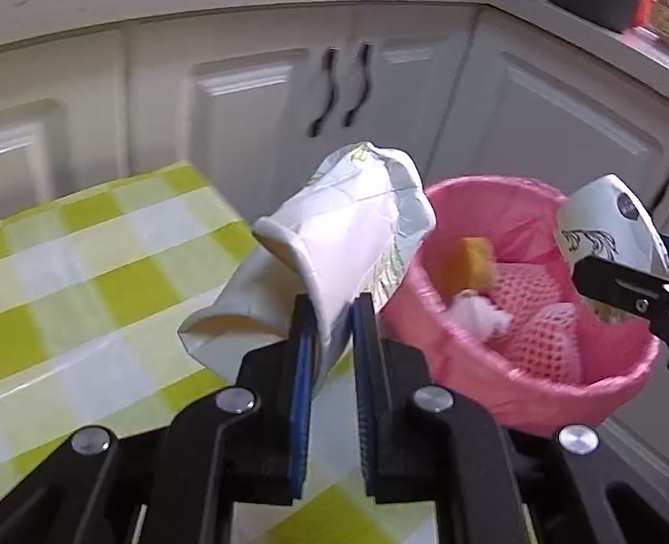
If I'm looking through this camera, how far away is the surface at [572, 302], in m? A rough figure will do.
approx. 0.44 m
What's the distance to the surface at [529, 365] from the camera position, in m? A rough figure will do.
approx. 0.39 m
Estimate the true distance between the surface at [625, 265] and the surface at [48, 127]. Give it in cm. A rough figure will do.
approx. 44 cm
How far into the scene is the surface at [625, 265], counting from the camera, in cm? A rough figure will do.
approx. 17 cm
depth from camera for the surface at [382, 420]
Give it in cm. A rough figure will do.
approx. 8 cm
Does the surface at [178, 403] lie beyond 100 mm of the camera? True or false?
true
